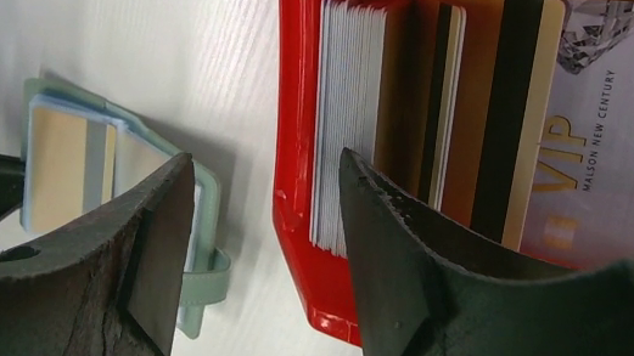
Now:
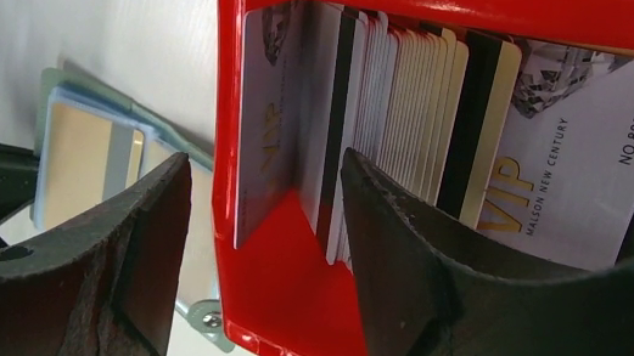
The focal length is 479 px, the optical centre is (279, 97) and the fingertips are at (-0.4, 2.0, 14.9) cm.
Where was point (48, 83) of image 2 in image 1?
[30, 91]
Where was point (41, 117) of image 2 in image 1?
[26, 123]
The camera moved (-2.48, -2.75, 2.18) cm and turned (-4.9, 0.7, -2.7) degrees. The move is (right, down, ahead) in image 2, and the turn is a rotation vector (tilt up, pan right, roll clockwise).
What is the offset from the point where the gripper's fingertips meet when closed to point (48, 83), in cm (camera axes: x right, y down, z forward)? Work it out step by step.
Same point in image 1: (30, 91)
Lens distortion: small
Without the rotation = (30, 91) rotated by (4.9, -0.7, 2.7) degrees = (23, 38)
Shift in y = 38 - 83 = -45 px
Pixels from centre = 38 - 97 = -59 px
Depth = (focal length * move down - pixels from centre * move ahead) / shift = (479 * (-2.75) - (-59) * 2.18) / (-45) = (-1317.25 - (-128.62)) / (-45) = -1188.63 / (-45) = 26.4 cm
Right of the camera: about -12.9 cm
Down from the camera: about -0.8 cm
Offset = (right, down, depth) - fingertips = (-12.9, -0.8, 26.4) - (-0.4, 2.0, 14.9) = (-12.5, -2.8, 11.5) cm
Would the fingertips close on that exact spot? no
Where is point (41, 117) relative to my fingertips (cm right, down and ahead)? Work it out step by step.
Same point in image 1: (26, 123)
Lens distortion: small
Without the rotation = (26, 123) rotated by (4.9, -0.7, 2.7) degrees = (18, 70)
Shift in y = 70 - 117 = -47 px
Pixels from centre = 70 - 97 = -27 px
Depth = (focal length * move down - pixels from centre * move ahead) / shift = (479 * (-2.75) - (-27) * 2.18) / (-47) = (-1317.25 - (-58.86)) / (-47) = -1258.39 / (-47) = 26.8 cm
Right of the camera = (x - centre x) * depth / focal length = (41 - 279) * 26.8 / 479 = -13.3 cm
Down from the camera = (y - centre y) * depth / focal length = (117 - 97) * 26.8 / 479 = 1.1 cm
Offset = (right, down, depth) - fingertips = (-13.3, 1.1, 26.8) - (-0.4, 2.0, 14.9) = (-12.9, -0.9, 11.9) cm
Would the fingertips close on that exact spot? no
